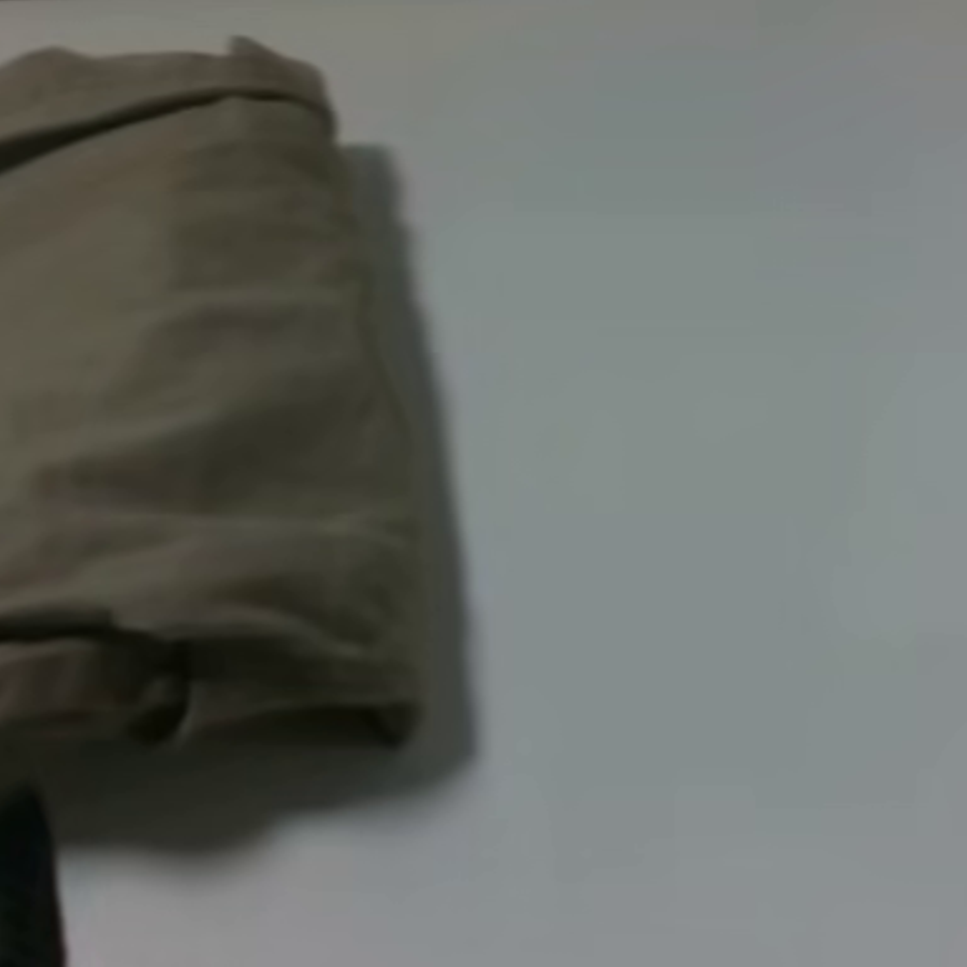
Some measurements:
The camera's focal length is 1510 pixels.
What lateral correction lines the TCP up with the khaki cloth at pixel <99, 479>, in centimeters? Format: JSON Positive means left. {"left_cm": 13.0}
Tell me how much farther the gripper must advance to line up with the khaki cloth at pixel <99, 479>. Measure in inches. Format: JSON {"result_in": 10.5}
